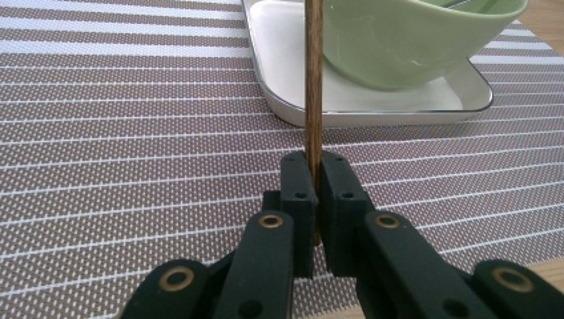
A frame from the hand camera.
What's the depth to pixel column 139, row 44, in inches? Answer in a sentence.
Relative to the camera, pixel column 139, row 44 sits at a depth of 7.0 inches.
Looking at this photo, is the green bowl at column 413, row 45 or pixel column 330, row 277 farther from where the picture was taken? Answer in a sentence.
In terms of distance to the camera, between the green bowl at column 413, row 45 and pixel column 330, row 277 the larger belongs to the green bowl at column 413, row 45.
Estimate the distance between the camera and pixel column 113, row 106. (Unit: inches) Answer in a sentence.
From where the picture was taken, pixel column 113, row 106 is about 5.8 inches away.
Which is at a greater distance from the camera, pixel column 184, row 161 or pixel column 511, row 83? Answer in a sentence.
In this photo, of pixel column 184, row 161 and pixel column 511, row 83, the more distant one is pixel column 511, row 83.
Is pixel column 272, row 141 less than 10 inches from the camera? Yes or no?
yes
